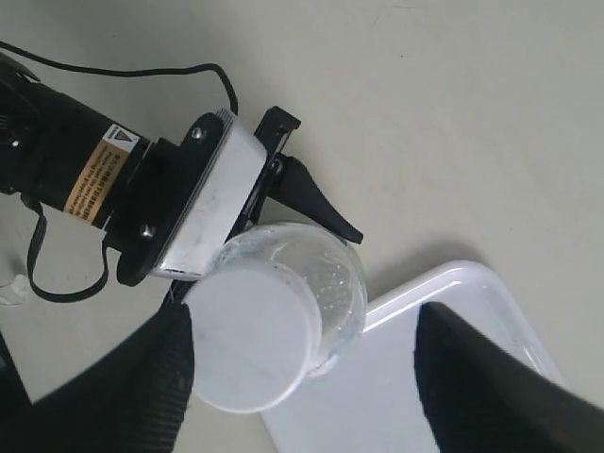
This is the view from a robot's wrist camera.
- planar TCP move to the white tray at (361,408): right 4.4 cm; down 17.7 cm
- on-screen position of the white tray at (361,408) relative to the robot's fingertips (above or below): below
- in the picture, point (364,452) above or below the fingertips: below
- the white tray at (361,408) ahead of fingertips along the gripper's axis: 16.3 cm
